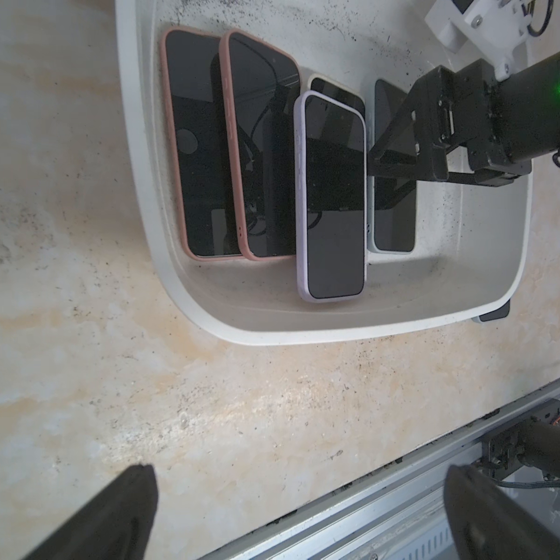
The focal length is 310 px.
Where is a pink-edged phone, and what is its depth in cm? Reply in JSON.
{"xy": [191, 65], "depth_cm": 20.5}
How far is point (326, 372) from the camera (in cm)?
30.2
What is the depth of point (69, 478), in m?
0.210
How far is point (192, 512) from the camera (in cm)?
25.1
